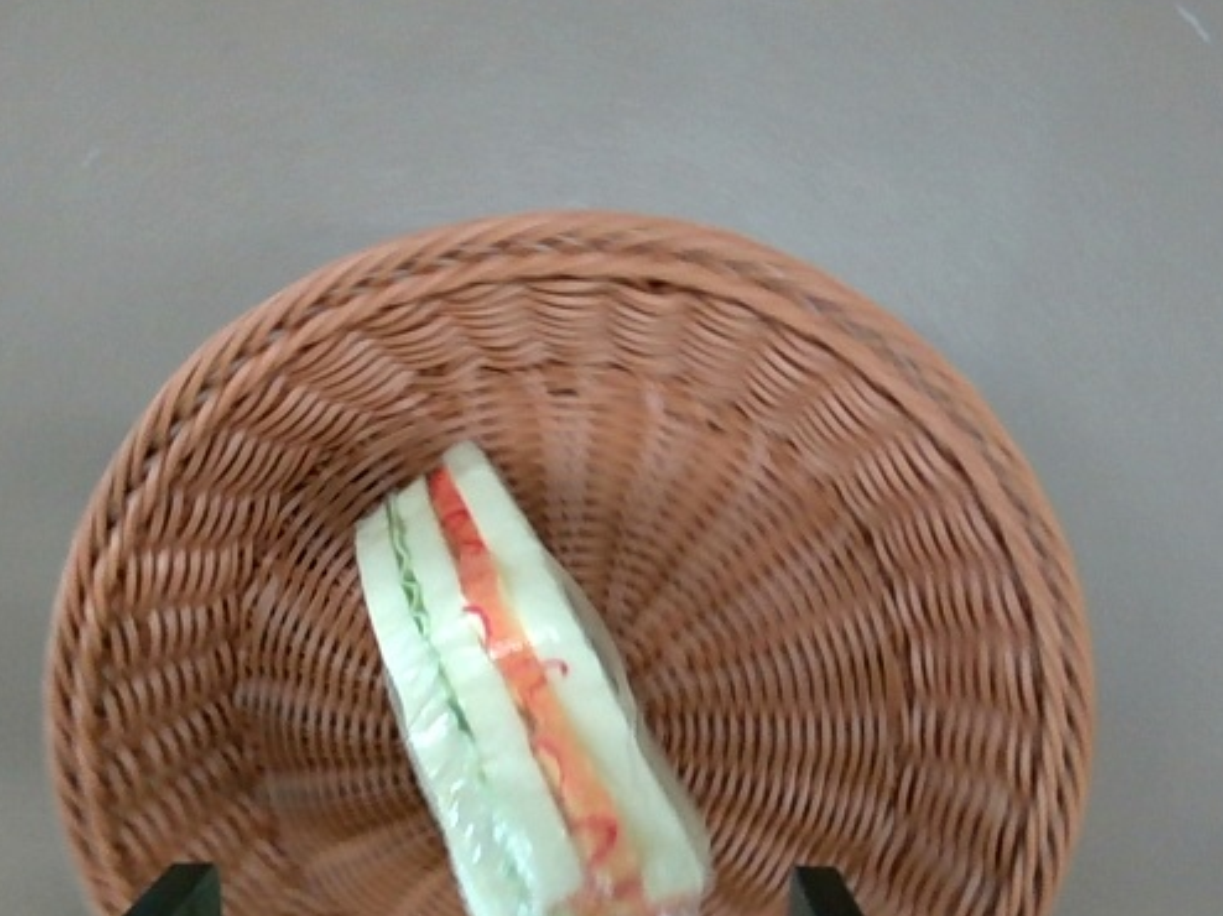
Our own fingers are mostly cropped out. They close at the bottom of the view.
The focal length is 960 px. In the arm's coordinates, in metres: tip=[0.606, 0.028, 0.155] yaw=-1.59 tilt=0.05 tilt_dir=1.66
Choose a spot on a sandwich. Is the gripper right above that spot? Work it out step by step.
Sandwich: pixel (526, 734)
Where the gripper would land: (538, 768)
Gap right in the picture ≈ -0.003 m
Gap up in the picture ≈ 0.006 m
Picture right, in the arm's axes = (cos(yaw), sin(yaw)) = (cos(-1.59), sin(-1.59)) = (-0.019, -1.000)
Picture up, in the arm's axes = (-sin(yaw), cos(yaw)) = (1.000, -0.019)
Move = gap right * picture right + gap up * picture up = -0.003 * (-0.019, -1.000) + 0.006 * (1.000, -0.019) = (0.006, 0.003) m
Goal = tip + move = (0.606, 0.028) + (0.006, 0.003) = (0.612, 0.031) m
Length of the move = sqrt(0.006^2 + 0.003^2) = 0.007 m
Lined up (within 0.02 m)? 0.007 < 0.02, so yes
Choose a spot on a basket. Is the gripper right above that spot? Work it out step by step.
Basket: pixel (899, 585)
Where the gripper would land: (538, 768)
Gap right in the picture ≈ 0.104 m
Gap up in the picture ≈ 0.025 m
Picture right, in the arm's axes = (cos(yaw), sin(yaw)) = (cos(-1.59), sin(-1.59)) = (-0.019, -1.000)
Picture up, in the arm's axes = (-sin(yaw), cos(yaw)) = (1.000, -0.019)
Move = gap right * picture right + gap up * picture up = 0.104 * (-0.019, -1.000) + 0.025 * (1.000, -0.019) = (0.023, -0.104) m
Goal = tip + move = (0.606, 0.028) + (0.023, -0.104) = (0.629, -0.076) m
Length of the move = sqrt(0.023^2 + (-0.104)^2) = 0.107 m
Lined up (within 0.02 m)? 0.107 >= 0.02, so no
